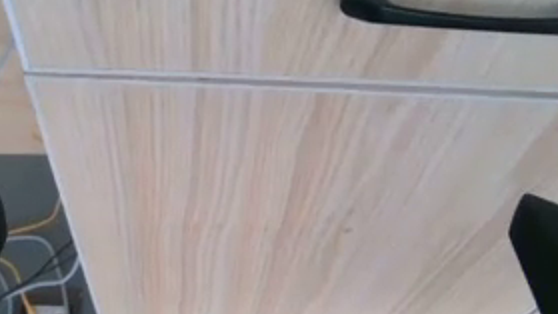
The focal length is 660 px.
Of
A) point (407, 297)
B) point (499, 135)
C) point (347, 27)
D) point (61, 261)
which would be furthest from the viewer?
point (61, 261)

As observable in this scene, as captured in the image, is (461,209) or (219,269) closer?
(461,209)

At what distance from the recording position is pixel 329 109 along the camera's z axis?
15.65 inches

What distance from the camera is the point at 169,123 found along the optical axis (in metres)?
0.400

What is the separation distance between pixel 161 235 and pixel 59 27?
0.220 metres

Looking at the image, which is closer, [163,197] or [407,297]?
[163,197]

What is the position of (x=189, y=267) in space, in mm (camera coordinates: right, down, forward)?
(-77, 94, 562)

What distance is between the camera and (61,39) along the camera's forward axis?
33.8 cm

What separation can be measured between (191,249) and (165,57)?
220 mm

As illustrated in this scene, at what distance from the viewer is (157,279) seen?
1.900ft

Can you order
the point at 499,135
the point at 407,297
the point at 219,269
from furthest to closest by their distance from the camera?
the point at 407,297, the point at 219,269, the point at 499,135

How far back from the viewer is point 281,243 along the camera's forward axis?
1.742 ft

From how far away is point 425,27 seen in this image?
335mm

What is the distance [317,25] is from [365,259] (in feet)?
0.894

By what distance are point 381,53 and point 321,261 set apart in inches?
9.69

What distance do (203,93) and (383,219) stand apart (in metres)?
0.194

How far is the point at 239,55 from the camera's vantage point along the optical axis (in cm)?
35.6

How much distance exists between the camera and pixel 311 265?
22.41 inches

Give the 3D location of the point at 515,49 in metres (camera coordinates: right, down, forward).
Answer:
(0.120, -0.054, 0.365)

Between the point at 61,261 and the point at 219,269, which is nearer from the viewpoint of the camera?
the point at 219,269

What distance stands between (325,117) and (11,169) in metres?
0.871

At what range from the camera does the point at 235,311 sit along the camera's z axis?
0.646 meters

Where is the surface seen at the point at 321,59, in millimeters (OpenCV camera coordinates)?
(21, -50, 361)
